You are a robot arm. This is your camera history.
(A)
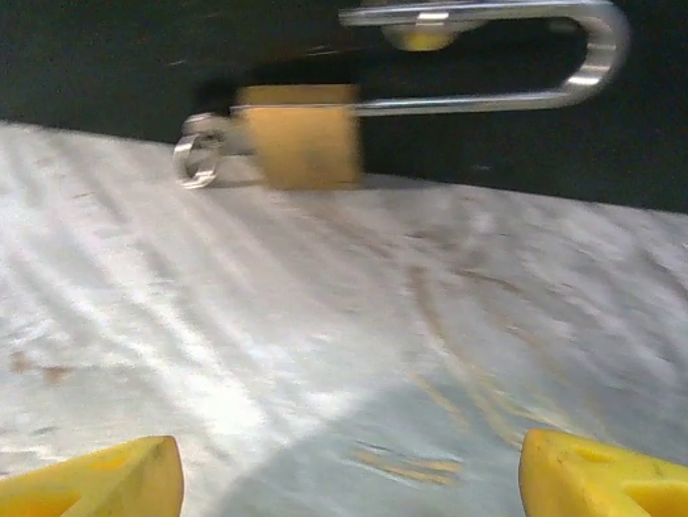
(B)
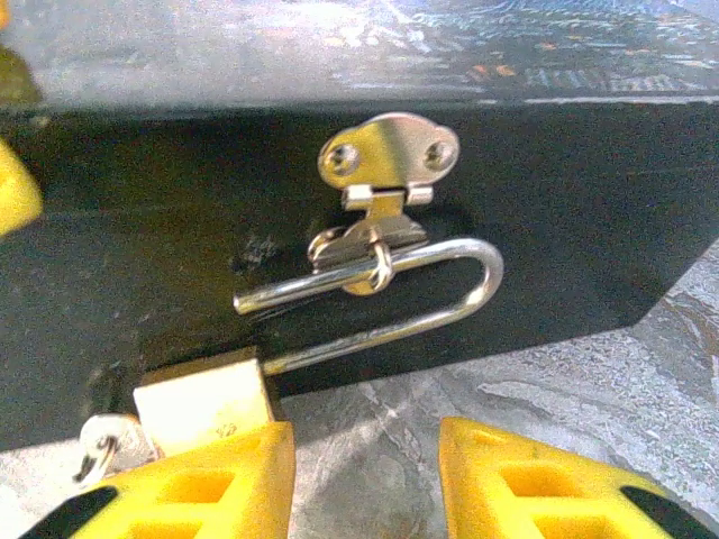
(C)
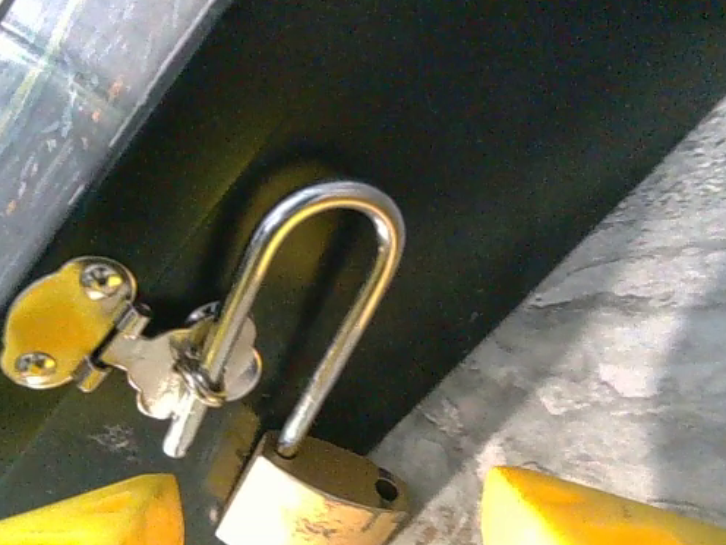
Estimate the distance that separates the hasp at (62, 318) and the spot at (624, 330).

About 9.5 cm

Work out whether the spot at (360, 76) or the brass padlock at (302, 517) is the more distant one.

The brass padlock at (302, 517)

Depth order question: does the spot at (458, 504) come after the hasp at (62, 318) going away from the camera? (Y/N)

Y

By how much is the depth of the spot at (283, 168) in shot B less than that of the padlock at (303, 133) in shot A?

5.5 cm

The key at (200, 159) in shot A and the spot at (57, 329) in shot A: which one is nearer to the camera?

The spot at (57, 329) in shot A

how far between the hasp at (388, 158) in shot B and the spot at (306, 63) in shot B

About 1.9 cm

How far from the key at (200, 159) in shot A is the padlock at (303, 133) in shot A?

About 3.2 cm

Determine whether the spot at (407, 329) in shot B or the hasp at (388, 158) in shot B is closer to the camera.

The hasp at (388, 158) in shot B

